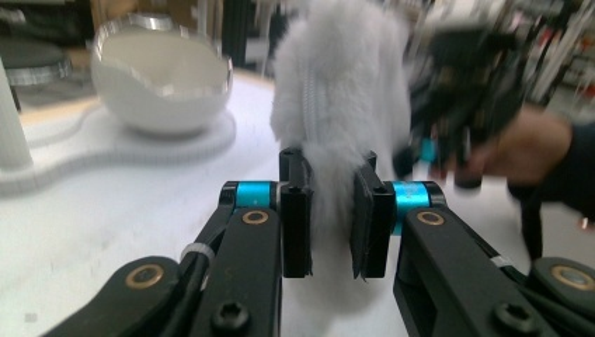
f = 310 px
Depth to point column 559, row 159, please. I need it in cm. Roughly is fine.
26 centimetres

i need the depth for point column 25, row 27
I need it in cm. Roughly is fine.
185 centimetres

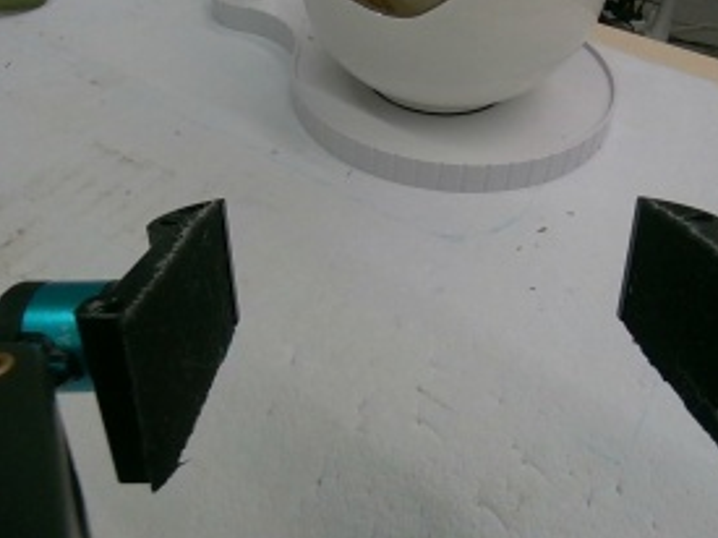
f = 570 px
Depth to point column 625, row 116, please. I need it in cm. Roughly is fine.
29 centimetres

i need the depth for point column 37, row 202
I need it in cm. Roughly is fine.
24 centimetres

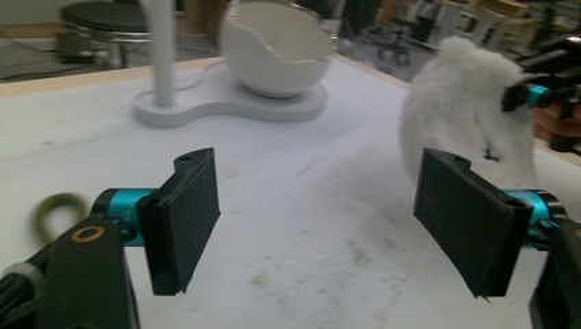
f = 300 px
Depth to point column 488, row 93, please. I need it in cm. Roughly is fine.
23 centimetres

i need the depth for point column 481, row 73
I need it in cm. Roughly is fine.
23 centimetres

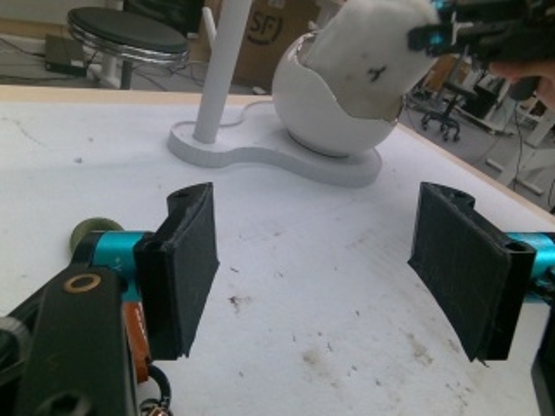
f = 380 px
Depth to point column 261, row 87, please. I need it in cm. Roughly is fine.
262 centimetres

i need the depth for point column 361, row 196
I need it in cm. Roughly is fine.
37 centimetres

